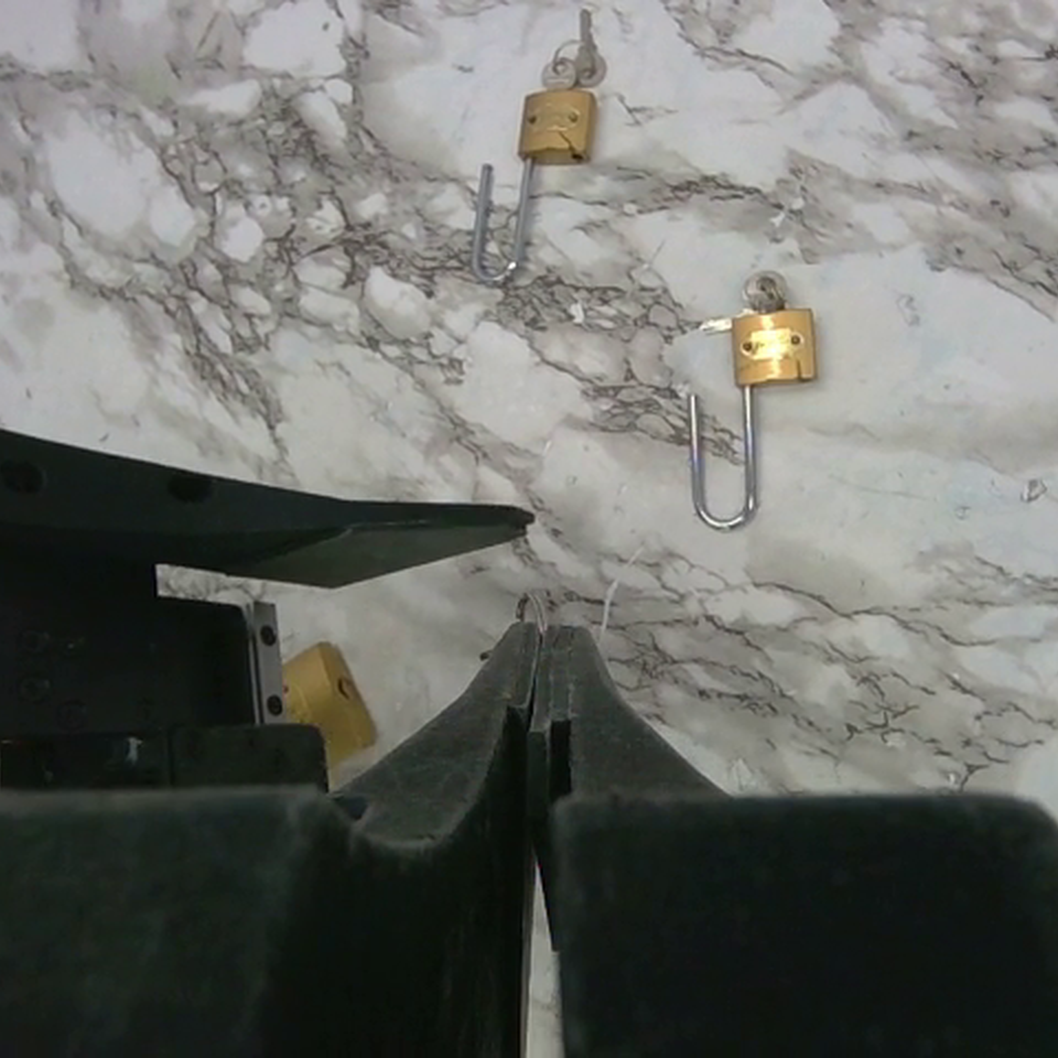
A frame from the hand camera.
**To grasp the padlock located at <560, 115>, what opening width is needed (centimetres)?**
3.1 centimetres

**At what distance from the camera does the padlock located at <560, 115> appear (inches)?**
13.9 inches

